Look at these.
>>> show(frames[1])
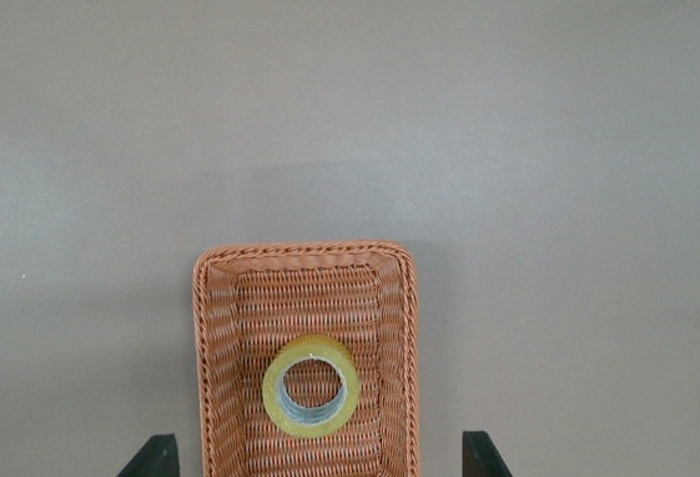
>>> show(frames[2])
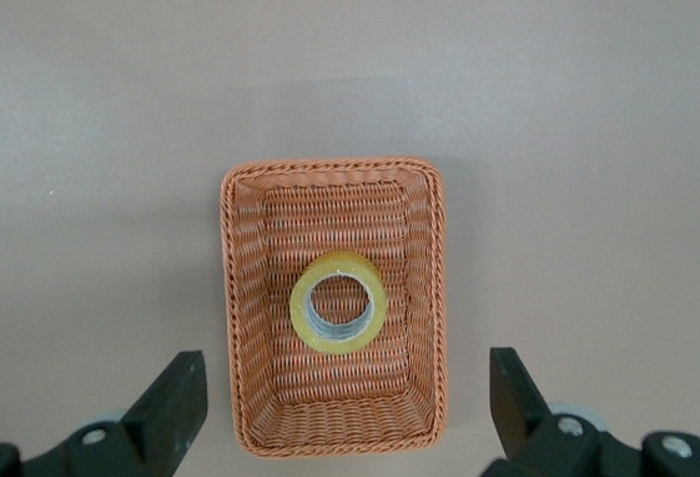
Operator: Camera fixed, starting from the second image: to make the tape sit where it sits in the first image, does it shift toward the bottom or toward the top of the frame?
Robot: toward the bottom
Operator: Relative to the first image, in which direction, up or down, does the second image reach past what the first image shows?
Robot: down
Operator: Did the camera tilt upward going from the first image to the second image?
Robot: no
